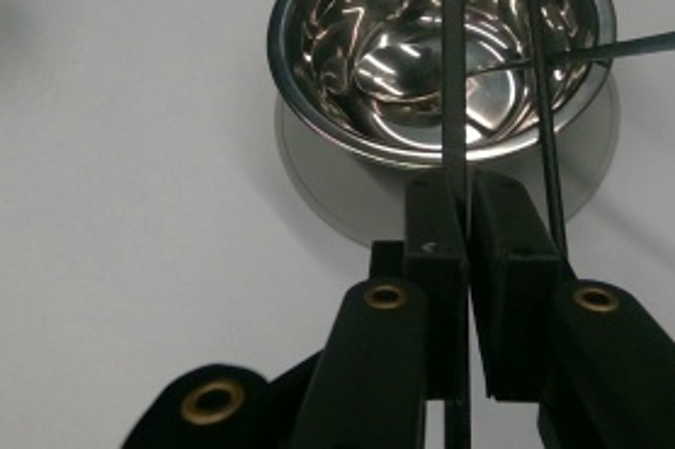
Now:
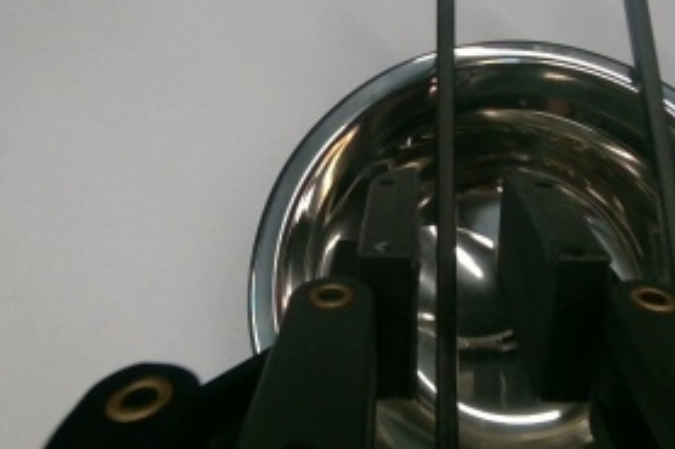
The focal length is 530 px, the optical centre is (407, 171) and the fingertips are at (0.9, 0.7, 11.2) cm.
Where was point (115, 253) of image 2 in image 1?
[166, 81]
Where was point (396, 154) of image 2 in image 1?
out of view
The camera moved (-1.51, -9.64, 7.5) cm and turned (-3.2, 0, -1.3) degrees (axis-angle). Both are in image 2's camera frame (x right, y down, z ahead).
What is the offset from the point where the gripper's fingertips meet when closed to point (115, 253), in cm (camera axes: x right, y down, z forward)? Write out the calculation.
Same point in image 1: (166, 81)
Lens distortion: small
Corrected for the turn = (166, 81) rotated by (3.2, 0, 1.3) degrees = (166, 45)
Disparity in y = 45 - 253 = -208 px
Pixels from centre = 45 - 171 = -126 px
Depth = (focal length × move down - pixels from centre × move ahead) / disparity = (530 × (-9.64) - (-126) × 7.5) / (-208) = (-5109.2 - (-945)) / (-208) = -4164.2 / (-208) = 20.0 cm
Right of the camera = (x - centre x) × depth / focal length = (115 - 407) × 20.0 / 530 = -11.0 cm
Down from the camera = (y - centre y) × depth / focal length = (253 - 171) × 20.0 / 530 = 3.1 cm
Offset = (right, down, depth) - fingertips = (-11.0, 3.1, 20.0) - (0.9, 0.7, 11.2) = (-11.9, 2.4, 8.8) cm
Would closing now pinch that exact spot? no
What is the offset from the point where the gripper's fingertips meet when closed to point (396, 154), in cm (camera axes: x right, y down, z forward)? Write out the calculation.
Same point in image 1: out of view, so can't triangulate
Depth by eye ≈ 16.7 cm
Right of the camera = (x - centre x) × depth / focal length = (396 - 407) × 16.7 / 530 = -0.3 cm
Down from the camera = (y - centre y) × depth / focal length = (154 - 171) × 16.7 / 530 = -0.5 cm
Offset = (right, down, depth) - fingertips = (-0.3, -0.5, 16.7) - (0.9, 0.7, 11.2) = (-1.2, -1.2, 5.5) cm
Would closing now pinch that exact spot? no
